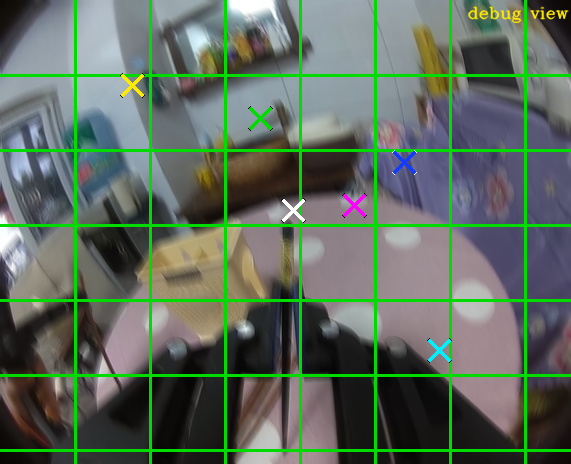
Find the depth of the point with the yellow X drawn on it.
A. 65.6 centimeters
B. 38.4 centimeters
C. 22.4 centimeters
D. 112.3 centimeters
A. 65.6 centimeters
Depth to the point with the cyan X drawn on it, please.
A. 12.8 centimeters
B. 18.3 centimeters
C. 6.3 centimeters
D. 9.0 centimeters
B. 18.3 centimeters
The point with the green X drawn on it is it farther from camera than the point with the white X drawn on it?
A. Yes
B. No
A. Yes
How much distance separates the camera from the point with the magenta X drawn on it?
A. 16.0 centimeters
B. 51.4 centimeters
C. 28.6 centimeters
B. 51.4 centimeters
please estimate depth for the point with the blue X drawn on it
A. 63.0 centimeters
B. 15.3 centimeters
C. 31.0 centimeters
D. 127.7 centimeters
A. 63.0 centimeters
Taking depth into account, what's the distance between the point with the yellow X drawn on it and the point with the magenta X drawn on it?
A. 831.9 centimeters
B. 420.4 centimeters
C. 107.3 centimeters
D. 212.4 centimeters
C. 107.3 centimeters
